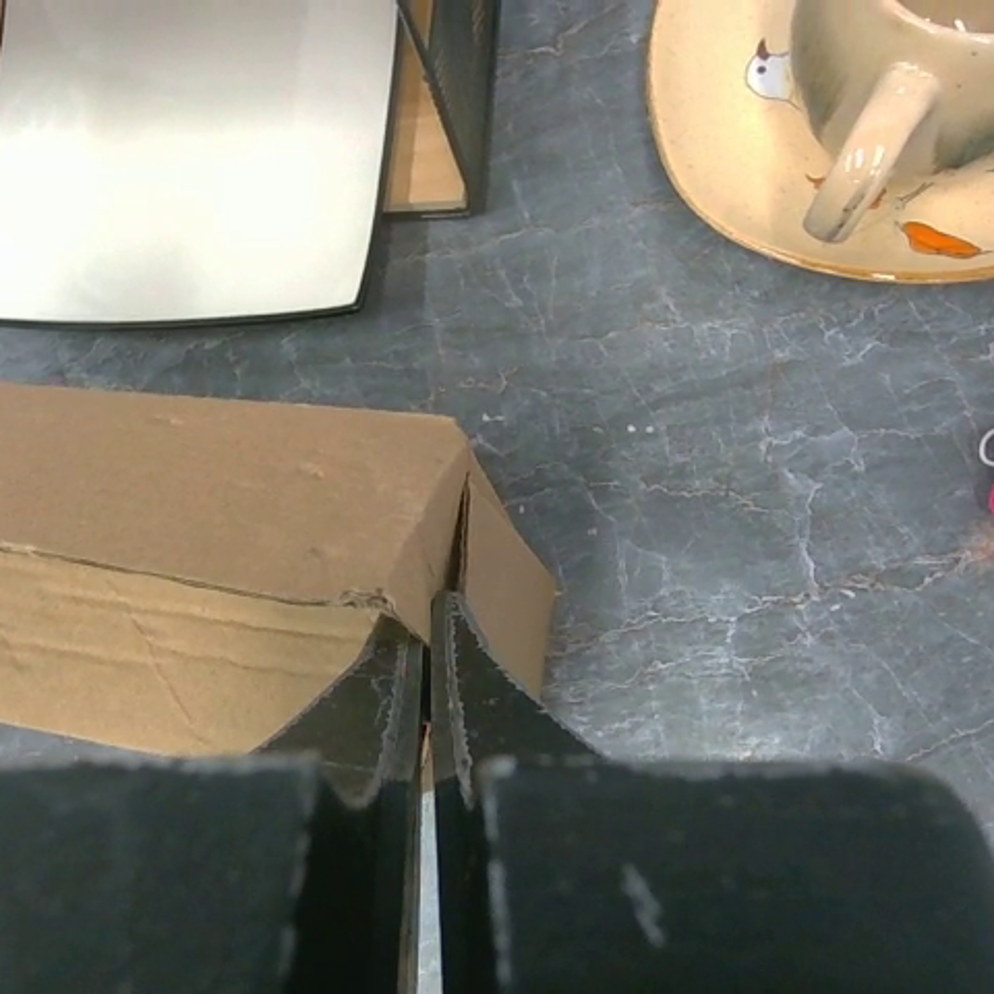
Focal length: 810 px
Q1. Suppose the image is mirrored so that its top and bottom trade places. Is the white tray @ (x=177, y=156) then on the right or left side? Answer in JSON.
A1. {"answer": "left"}

Q2. A stop to keep the beige mug from being dragged toward the gripper should go on which side of the beige mug, right or left, in the camera's view? Answer in JSON.
A2. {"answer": "left"}

